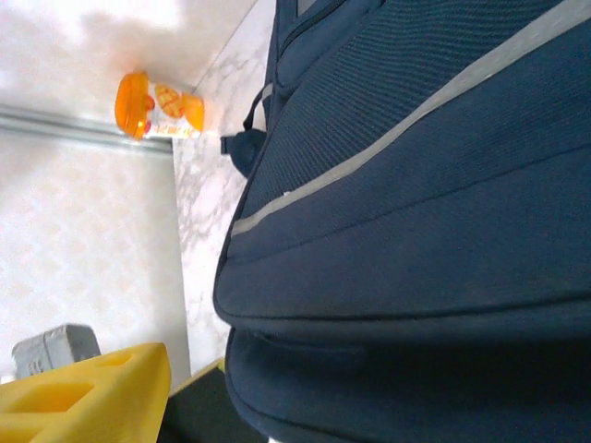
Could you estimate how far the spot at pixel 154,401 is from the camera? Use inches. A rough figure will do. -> 3 inches
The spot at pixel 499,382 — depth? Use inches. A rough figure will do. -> 3 inches
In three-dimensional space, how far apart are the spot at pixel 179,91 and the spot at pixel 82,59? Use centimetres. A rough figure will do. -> 13 centimetres
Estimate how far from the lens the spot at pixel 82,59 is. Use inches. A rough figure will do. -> 19 inches
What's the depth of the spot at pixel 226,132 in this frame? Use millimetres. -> 506 millimetres
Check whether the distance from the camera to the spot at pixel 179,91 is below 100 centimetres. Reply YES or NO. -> YES
